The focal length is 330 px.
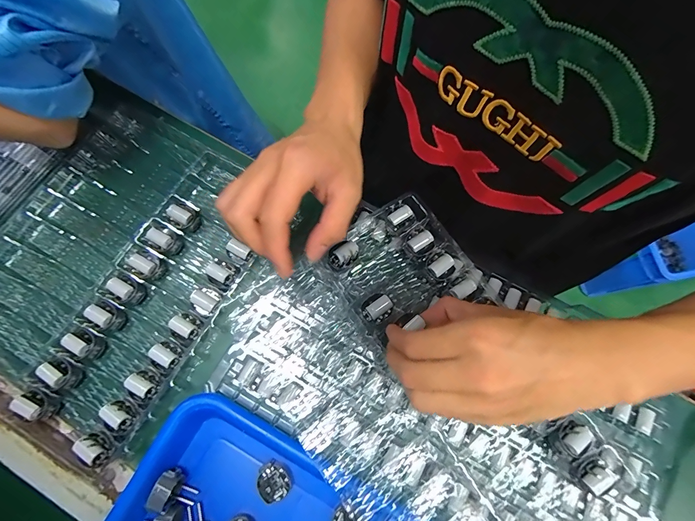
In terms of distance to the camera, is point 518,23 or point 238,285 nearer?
point 518,23

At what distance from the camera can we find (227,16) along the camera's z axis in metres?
1.50

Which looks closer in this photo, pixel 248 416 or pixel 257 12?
pixel 248 416

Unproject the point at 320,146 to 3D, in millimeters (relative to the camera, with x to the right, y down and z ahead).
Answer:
(-18, -78, 228)

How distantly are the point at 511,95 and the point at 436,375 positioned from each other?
0.18 meters

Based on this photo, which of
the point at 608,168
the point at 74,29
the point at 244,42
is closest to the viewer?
the point at 608,168

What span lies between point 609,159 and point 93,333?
0.41 m

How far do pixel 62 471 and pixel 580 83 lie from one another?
0.46 meters

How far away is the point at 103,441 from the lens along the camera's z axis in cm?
26.8

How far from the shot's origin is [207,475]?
276mm

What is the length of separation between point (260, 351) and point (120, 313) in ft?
0.44

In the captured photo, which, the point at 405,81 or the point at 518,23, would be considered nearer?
the point at 518,23

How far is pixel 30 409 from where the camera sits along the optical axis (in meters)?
0.27

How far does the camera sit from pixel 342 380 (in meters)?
0.28

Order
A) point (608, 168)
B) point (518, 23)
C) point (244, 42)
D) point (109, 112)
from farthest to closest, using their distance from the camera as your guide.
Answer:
point (244, 42)
point (109, 112)
point (608, 168)
point (518, 23)

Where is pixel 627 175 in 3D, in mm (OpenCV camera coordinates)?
(171, -52, 203)

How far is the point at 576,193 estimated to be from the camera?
0.23 metres

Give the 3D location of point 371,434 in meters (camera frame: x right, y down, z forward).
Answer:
(0.019, 0.139, 0.266)

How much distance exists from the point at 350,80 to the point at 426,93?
6.6 centimetres

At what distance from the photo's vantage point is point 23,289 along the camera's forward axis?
30.9 cm

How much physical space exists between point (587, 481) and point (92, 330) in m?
0.42

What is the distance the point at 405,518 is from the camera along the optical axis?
0.25m

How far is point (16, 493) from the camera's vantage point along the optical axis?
0.41m
